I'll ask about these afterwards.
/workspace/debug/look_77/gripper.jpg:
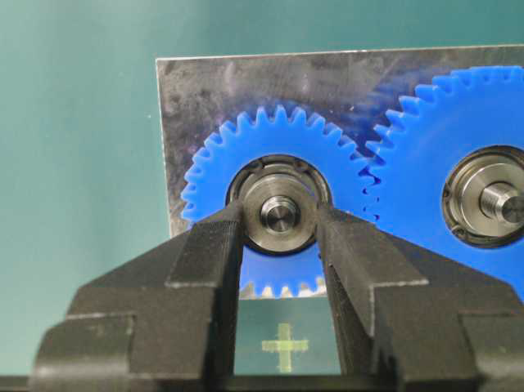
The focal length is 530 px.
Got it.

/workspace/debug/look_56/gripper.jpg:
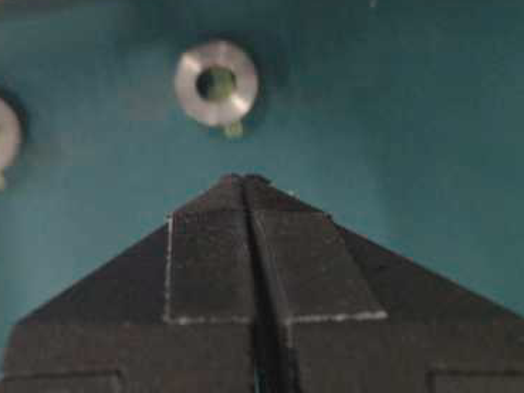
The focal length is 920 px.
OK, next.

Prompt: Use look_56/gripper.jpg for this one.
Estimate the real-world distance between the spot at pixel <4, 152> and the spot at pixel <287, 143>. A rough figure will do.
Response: As the crow flies, the spot at pixel <4, 152> to the spot at pixel <287, 143> is 8cm.

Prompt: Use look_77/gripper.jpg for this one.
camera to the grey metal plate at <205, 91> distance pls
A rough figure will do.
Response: The camera sees the grey metal plate at <205, 91> at a depth of 20cm.

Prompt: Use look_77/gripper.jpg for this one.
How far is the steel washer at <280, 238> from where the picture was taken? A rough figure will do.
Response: From where the picture was taken, the steel washer at <280, 238> is about 18cm away.

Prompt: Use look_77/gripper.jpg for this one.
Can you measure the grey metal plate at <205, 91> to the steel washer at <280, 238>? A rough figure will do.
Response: distance from the grey metal plate at <205, 91> to the steel washer at <280, 238> is roughly 7cm

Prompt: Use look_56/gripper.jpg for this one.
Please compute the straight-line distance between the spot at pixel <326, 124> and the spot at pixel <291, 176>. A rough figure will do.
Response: The real-world distance between the spot at pixel <326, 124> and the spot at pixel <291, 176> is approximately 2cm.

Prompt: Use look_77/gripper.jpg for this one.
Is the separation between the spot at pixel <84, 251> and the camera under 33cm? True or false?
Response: True

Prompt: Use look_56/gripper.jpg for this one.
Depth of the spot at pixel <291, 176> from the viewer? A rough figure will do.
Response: Seen from the camera, the spot at pixel <291, 176> lies at a depth of 27cm.

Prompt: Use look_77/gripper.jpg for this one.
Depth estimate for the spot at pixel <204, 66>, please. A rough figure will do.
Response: The range from the camera to the spot at pixel <204, 66> is 20cm.

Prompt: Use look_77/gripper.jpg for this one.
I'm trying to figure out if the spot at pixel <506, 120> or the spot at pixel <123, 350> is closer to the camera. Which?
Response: Of the spot at pixel <123, 350> and the spot at pixel <506, 120>, the one nearer the lens is the spot at pixel <123, 350>.

